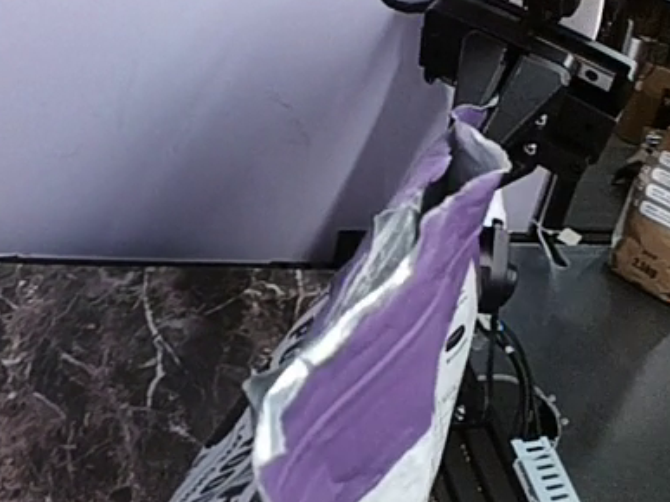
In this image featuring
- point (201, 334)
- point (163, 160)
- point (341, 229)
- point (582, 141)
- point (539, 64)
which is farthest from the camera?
point (341, 229)

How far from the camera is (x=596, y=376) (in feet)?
1.938

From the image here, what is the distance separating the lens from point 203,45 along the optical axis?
0.581 m

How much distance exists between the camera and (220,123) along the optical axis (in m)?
0.634

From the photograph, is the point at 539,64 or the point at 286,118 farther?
the point at 286,118

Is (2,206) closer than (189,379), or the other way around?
(189,379)

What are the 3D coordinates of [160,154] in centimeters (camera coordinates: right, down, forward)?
(-19.4, -10.7, 63.8)

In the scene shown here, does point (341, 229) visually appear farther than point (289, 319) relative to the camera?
Yes

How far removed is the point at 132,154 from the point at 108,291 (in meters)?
0.159

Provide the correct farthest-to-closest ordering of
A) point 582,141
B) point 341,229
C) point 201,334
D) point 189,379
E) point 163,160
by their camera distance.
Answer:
point 341,229 → point 163,160 → point 201,334 → point 189,379 → point 582,141

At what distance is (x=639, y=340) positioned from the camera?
65.4 centimetres

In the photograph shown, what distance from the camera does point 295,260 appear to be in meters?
0.755

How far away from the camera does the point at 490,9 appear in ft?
0.802

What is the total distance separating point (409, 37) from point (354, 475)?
57.8 cm

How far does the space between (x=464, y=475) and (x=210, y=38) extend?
48.2 cm

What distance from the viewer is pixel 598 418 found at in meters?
0.537

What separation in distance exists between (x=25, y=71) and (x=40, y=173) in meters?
0.124

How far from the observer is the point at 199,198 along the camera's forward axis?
68.0cm

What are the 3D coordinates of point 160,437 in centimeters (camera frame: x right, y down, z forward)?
(-13.7, 15.0, 44.7)

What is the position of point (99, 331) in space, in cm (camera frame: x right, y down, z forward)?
(-22.2, 7.8, 53.0)

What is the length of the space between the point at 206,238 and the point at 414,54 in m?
0.328

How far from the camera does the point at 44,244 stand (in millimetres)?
668

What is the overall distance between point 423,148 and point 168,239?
1.072ft
